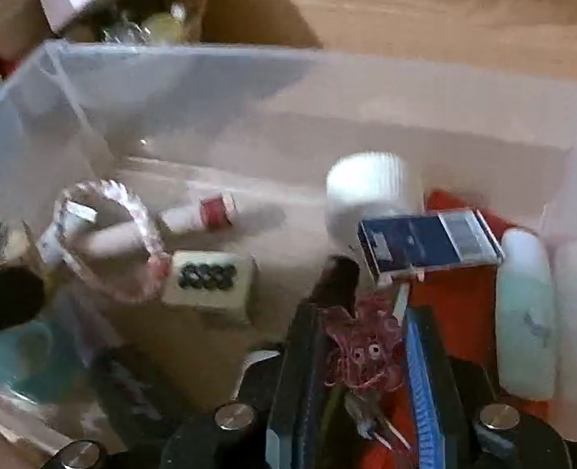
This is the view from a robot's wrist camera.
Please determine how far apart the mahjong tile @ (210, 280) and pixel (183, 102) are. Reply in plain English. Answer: The real-world distance between the mahjong tile @ (210, 280) and pixel (183, 102) is approximately 8.4 cm.
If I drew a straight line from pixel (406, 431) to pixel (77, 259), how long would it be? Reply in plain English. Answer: Going straight from pixel (406, 431) to pixel (77, 259) covers 15.0 cm.
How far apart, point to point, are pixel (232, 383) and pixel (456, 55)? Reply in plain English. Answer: The direct distance between pixel (232, 383) and pixel (456, 55) works out to 20.7 cm.
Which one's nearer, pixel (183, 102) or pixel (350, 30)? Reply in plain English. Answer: Between pixel (183, 102) and pixel (350, 30), the lens is nearest to pixel (183, 102).
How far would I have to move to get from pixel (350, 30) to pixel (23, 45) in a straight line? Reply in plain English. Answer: A straight line from pixel (350, 30) to pixel (23, 45) would be 20.4 cm long.
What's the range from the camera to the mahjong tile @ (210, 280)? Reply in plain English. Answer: The mahjong tile @ (210, 280) sits 19.1 cm from the camera.
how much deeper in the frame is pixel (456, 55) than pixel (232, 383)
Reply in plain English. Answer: Along the optical axis, pixel (456, 55) is offset behind pixel (232, 383) by 7.2 cm.
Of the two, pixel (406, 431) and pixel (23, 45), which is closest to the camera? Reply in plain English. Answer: Of pixel (406, 431) and pixel (23, 45), the one in front from the camera's view is pixel (406, 431).
